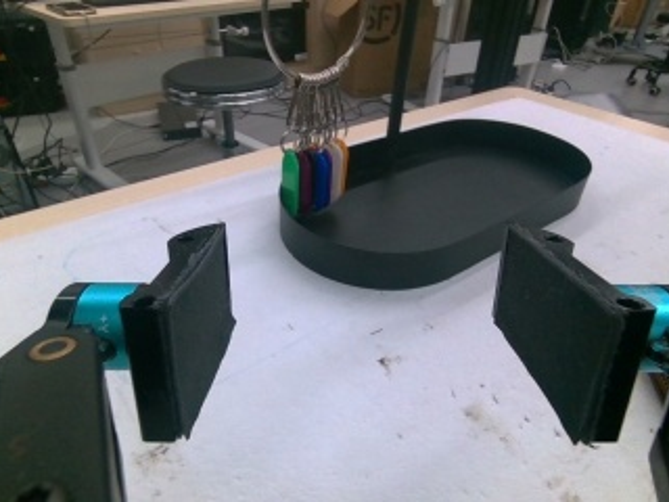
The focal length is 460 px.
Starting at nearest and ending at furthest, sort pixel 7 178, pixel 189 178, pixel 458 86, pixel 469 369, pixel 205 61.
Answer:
pixel 469 369, pixel 189 178, pixel 205 61, pixel 7 178, pixel 458 86

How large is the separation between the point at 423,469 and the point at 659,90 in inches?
140.65

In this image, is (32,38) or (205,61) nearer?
(205,61)

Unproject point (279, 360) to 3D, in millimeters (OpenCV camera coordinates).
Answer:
(-30, 59, 244)

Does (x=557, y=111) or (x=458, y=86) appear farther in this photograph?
(x=458, y=86)

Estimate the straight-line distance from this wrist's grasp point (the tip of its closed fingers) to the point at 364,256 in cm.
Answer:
16.6

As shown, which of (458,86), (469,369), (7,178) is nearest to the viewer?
(469,369)

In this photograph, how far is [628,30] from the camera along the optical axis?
11.368 feet

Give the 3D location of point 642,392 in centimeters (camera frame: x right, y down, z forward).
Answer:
(15.9, 7.3, 23.6)

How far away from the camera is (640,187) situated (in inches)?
16.83

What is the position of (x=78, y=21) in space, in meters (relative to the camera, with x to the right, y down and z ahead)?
(-0.617, -0.551, 1.069)

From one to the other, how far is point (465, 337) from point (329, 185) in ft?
0.485

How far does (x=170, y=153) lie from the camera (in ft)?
6.352

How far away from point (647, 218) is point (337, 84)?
0.280 m

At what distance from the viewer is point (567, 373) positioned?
0.083 m

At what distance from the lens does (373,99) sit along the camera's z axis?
2597 mm

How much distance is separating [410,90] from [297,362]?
2.657 metres

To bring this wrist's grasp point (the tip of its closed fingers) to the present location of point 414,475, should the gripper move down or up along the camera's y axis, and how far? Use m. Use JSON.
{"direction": "down", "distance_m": 0.089}

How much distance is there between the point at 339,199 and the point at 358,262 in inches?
4.55

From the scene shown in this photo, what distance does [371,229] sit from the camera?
0.351 meters

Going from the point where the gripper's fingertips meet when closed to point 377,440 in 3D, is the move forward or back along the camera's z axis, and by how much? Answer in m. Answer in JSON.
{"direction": "forward", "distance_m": 0.094}

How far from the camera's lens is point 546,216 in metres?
0.356

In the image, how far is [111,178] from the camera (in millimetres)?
1590

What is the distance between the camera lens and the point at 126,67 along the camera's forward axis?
1.584 meters

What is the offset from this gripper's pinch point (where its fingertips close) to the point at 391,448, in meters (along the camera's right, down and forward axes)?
(0.019, 0.082, 0.092)

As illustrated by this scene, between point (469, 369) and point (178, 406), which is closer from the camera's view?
point (178, 406)

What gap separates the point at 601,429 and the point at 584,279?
0.025 metres
